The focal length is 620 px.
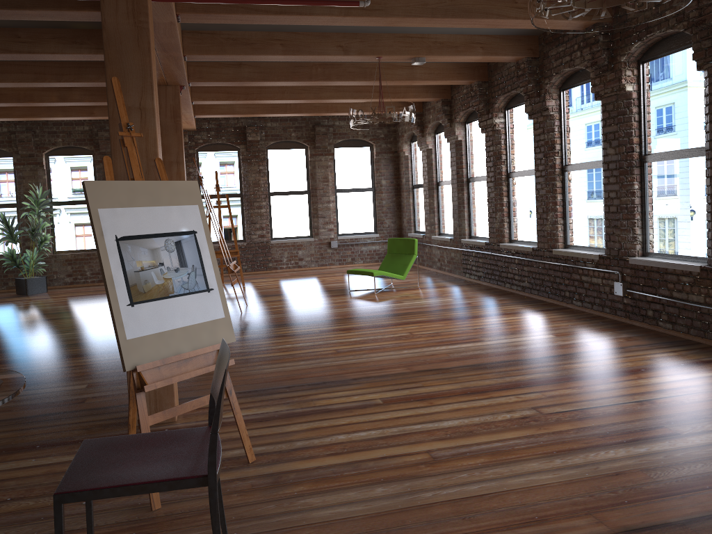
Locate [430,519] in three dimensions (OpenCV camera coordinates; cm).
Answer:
(32, 122, 267)

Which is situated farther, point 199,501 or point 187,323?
point 187,323

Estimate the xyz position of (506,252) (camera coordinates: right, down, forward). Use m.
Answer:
(2.21, 0.21, 9.06)

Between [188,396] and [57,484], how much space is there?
4.77ft

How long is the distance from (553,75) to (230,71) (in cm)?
420

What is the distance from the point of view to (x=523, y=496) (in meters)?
2.84

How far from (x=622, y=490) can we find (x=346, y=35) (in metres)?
5.77

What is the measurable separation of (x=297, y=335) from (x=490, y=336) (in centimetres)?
204

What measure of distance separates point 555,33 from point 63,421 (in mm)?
6564

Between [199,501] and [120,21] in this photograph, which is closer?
[199,501]

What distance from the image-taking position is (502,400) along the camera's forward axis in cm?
419

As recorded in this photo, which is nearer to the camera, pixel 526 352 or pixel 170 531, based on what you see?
pixel 170 531

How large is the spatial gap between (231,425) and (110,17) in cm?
271

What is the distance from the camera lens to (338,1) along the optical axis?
5034 millimetres

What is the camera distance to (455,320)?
277 inches

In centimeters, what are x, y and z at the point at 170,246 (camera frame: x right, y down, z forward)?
(-99, 4, 331)

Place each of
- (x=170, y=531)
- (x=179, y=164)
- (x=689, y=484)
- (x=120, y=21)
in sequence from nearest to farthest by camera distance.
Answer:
(x=170, y=531) → (x=689, y=484) → (x=120, y=21) → (x=179, y=164)

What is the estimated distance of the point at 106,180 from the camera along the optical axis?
3.14 metres

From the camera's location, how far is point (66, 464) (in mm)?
3469

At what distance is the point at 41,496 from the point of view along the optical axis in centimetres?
309

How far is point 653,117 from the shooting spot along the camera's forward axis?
244 inches

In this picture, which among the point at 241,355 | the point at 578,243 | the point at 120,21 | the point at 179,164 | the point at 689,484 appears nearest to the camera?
the point at 689,484

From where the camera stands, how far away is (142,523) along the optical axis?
2762 mm
